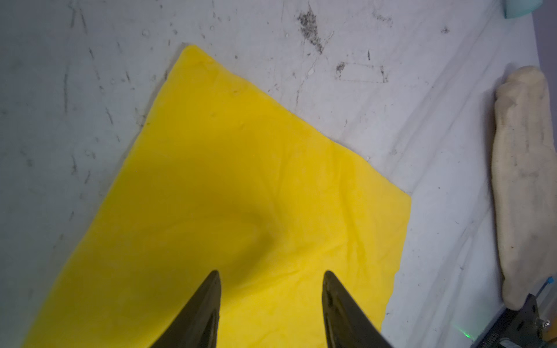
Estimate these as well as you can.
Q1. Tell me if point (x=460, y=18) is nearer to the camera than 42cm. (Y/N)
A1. Y

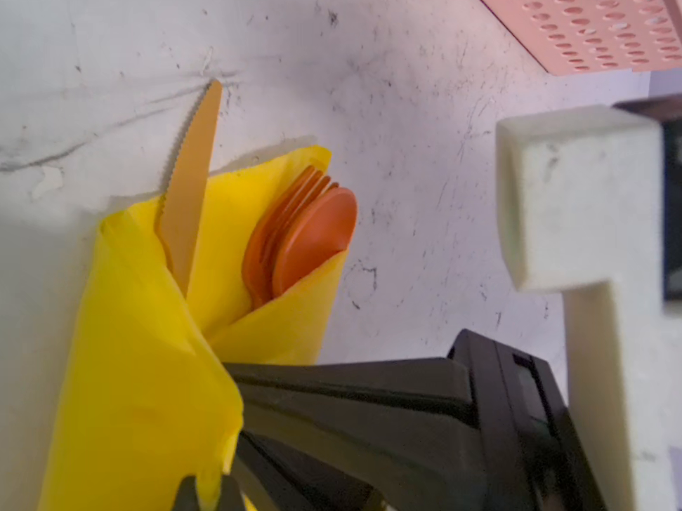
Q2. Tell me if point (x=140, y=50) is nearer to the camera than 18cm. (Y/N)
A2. Y

